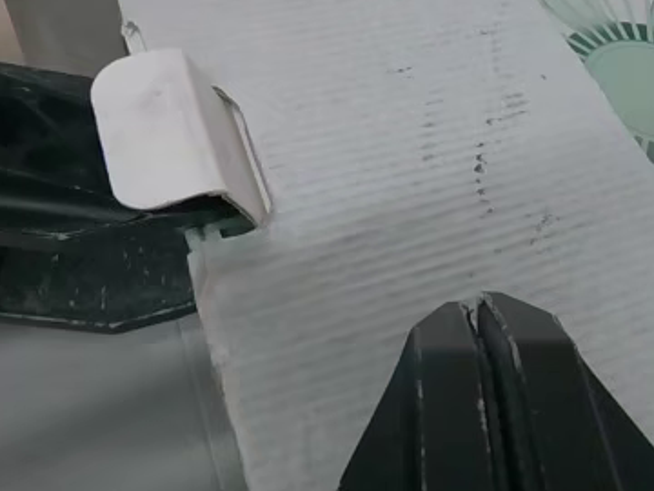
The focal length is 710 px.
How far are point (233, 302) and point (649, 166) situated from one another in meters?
0.078

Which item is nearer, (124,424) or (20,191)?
(20,191)

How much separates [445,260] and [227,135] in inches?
1.62

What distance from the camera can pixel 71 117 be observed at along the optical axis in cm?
11.6

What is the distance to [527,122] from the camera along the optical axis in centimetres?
12.8

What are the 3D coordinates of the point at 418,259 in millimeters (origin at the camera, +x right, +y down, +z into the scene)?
(14, 2, 110)

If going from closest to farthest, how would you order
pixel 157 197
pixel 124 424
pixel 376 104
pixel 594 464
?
pixel 594 464
pixel 157 197
pixel 376 104
pixel 124 424

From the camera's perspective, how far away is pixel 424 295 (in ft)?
0.349

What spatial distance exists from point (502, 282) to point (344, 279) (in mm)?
24

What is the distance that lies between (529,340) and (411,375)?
0.044ft

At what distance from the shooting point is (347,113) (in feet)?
0.420

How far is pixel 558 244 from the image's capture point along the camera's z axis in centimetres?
11.3

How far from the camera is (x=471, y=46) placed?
140 mm

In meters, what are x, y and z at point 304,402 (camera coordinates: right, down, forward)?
(-0.003, 0.021, 0.096)

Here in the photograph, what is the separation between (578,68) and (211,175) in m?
0.078

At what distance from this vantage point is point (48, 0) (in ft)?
0.612

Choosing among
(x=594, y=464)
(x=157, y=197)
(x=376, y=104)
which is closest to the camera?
(x=594, y=464)

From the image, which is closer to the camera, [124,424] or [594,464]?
[594,464]

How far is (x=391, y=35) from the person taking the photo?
0.462 feet

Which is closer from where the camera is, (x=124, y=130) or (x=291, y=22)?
(x=124, y=130)

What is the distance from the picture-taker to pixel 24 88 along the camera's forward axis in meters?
0.113

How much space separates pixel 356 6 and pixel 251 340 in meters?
0.078

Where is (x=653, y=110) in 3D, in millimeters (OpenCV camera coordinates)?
(64, -27, 134)
